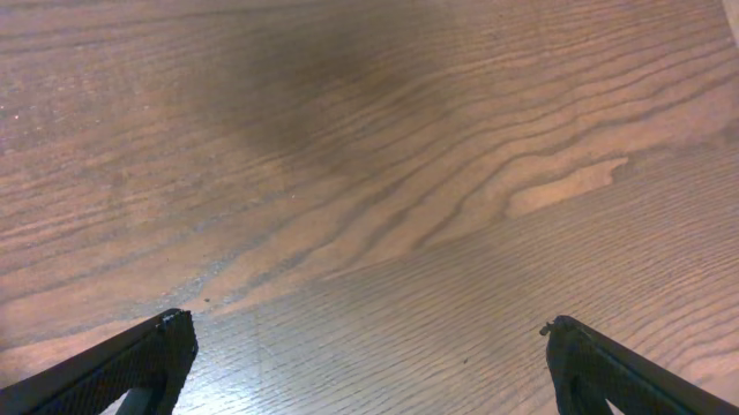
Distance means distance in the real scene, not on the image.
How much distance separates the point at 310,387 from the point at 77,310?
0.491ft

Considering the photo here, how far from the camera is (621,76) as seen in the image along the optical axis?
1.031 ft

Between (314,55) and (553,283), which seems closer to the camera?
(314,55)

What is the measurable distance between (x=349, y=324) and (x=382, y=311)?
0.025 m

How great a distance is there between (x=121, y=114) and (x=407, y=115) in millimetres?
190

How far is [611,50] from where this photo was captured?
1.032ft

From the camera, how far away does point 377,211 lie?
0.866 feet

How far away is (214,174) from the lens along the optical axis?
245mm

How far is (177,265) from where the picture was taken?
23.6 cm

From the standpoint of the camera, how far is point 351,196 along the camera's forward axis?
26.1 centimetres

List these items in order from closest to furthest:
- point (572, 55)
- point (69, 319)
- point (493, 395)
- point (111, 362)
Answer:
1. point (111, 362)
2. point (69, 319)
3. point (493, 395)
4. point (572, 55)

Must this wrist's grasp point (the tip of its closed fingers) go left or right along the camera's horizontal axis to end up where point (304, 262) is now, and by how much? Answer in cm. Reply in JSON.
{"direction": "left", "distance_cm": 4.1}

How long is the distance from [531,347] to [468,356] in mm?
51

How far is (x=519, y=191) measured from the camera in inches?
11.28

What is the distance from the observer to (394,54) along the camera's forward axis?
0.277 meters

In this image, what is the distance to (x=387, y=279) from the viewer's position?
0.857 feet

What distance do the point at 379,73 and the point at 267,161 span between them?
0.104 meters

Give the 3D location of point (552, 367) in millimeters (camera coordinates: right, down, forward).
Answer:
(47, 41, 94)

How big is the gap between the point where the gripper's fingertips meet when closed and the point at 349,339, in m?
0.168

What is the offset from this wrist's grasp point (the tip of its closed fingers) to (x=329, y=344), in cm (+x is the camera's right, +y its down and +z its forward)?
(-2.4, 5.8, 15.5)

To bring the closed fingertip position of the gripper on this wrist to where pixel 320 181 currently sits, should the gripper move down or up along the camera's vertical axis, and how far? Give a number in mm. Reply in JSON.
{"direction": "up", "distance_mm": 52}

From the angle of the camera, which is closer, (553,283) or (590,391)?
(590,391)

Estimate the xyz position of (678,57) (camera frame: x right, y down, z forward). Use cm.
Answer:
(27.6, -13.2, 32.8)

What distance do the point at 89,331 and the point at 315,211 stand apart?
155mm

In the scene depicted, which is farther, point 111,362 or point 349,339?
point 349,339

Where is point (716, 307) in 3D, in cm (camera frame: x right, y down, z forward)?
(29.5, 8.5, 31.3)

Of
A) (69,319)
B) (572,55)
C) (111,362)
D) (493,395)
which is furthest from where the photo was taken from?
(572,55)
